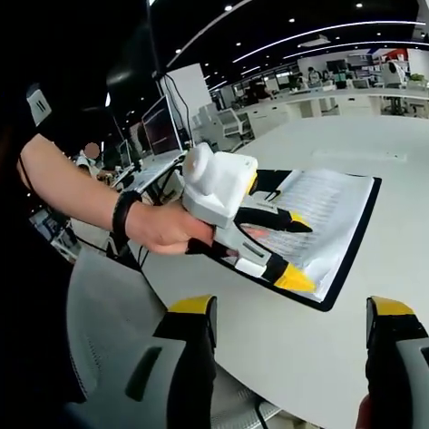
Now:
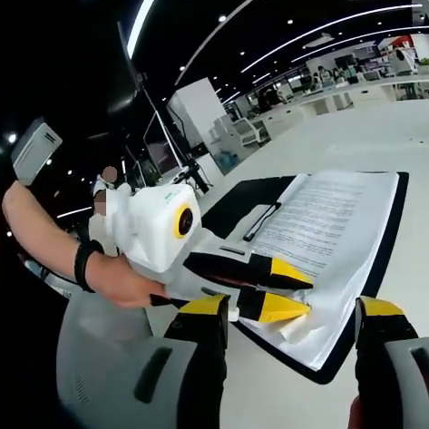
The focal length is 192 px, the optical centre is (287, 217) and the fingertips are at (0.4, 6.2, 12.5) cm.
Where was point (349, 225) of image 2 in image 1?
[335, 210]
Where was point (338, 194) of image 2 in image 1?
[327, 188]
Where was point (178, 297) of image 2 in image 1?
[225, 243]
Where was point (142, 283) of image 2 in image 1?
[196, 227]
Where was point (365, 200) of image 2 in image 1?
[347, 195]
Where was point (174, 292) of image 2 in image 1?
[225, 237]
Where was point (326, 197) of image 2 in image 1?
[318, 189]
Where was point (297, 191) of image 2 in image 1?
[294, 182]
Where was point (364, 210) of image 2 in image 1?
[346, 202]
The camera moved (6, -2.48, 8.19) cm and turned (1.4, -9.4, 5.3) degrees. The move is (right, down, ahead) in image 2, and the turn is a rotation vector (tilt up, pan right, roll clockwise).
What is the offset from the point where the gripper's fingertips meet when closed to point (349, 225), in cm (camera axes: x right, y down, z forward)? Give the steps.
In image 1: (335, 210)
Lens distortion: too large to triangulate
Estimated depth ≈ 23.7 cm
Right of the camera ≈ 7.9 cm
Down from the camera ≈ 1.1 cm
From the fingertips = (right, down, depth) - fingertips = (7.9, 1.1, 23.7) - (0.4, 6.2, 12.5) = (7.5, -5.1, 11.2) cm
Between the fingers? no
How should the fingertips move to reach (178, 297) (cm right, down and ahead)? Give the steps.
In image 1: (225, 243)
Lens distortion: too large to triangulate
Estimated depth ≈ 13.2 cm
Right of the camera ≈ -9.2 cm
Down from the camera ≈ 6.8 cm
From the fingertips = (right, down, depth) - fingertips = (-9.2, 6.8, 13.2) - (0.4, 6.2, 12.5) = (-9.6, 0.6, 0.7) cm
Between the fingers? no
